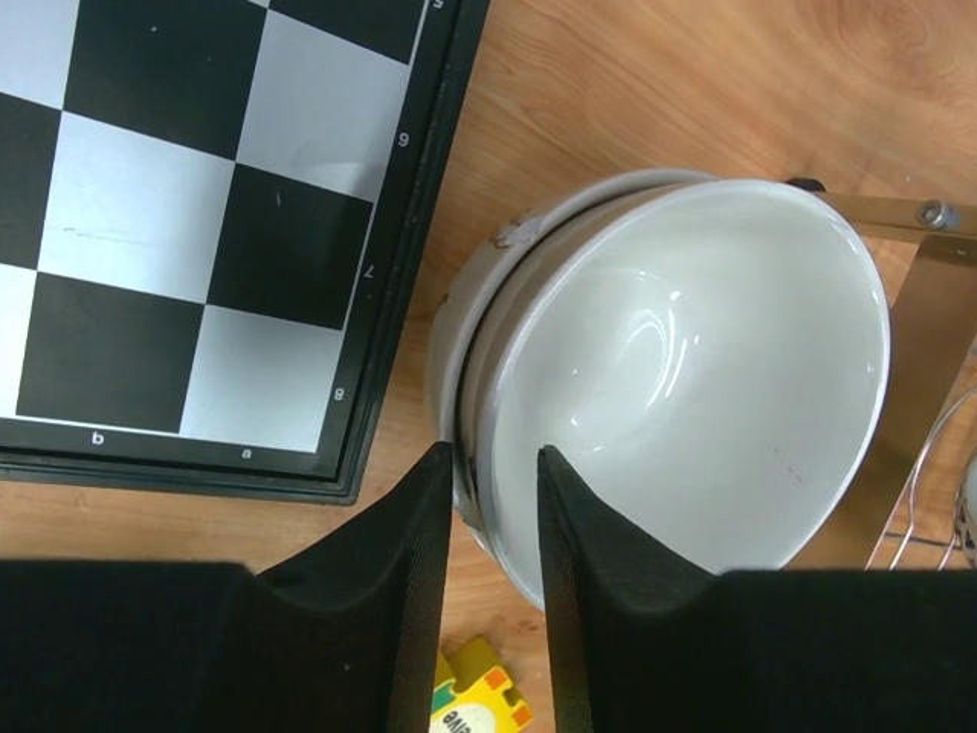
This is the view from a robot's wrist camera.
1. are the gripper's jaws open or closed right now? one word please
open
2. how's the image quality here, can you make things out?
it's a bit soft, but bright enough to make out the main objects clearly.
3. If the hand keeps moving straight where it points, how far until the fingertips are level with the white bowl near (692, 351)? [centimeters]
~4.9cm
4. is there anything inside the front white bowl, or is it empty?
it's empty
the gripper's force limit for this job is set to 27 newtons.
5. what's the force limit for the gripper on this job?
the gripper's force limit is 27 newtons.
